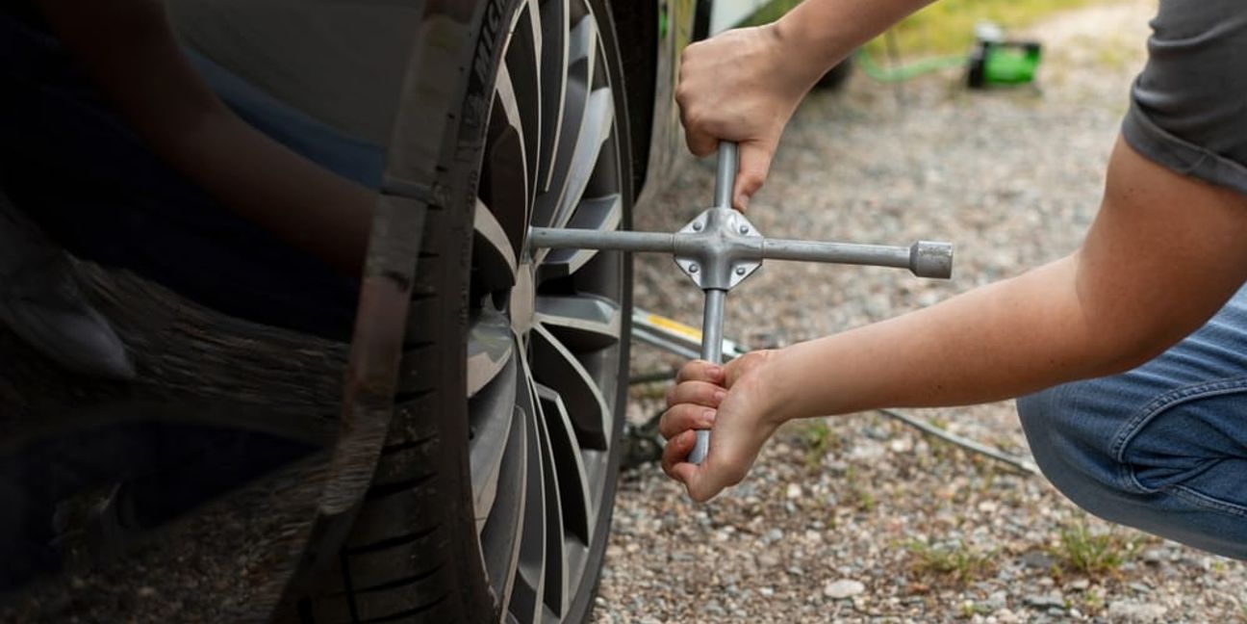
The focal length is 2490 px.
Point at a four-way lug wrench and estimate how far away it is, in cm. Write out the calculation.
Pixel: (738, 255)
Edges: (529, 247), (952, 262)
Size in the image = sqrt((952 - 529)^2 + (262 - 247)^2) = 423 px
Actual size: about 34.0 cm
Distance = focal length * actual size / size in the image = 2490 * 34.0 / 423 = 200.1 cm
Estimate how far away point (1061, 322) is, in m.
1.724
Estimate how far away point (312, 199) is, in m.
1.616
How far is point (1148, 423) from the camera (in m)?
2.014
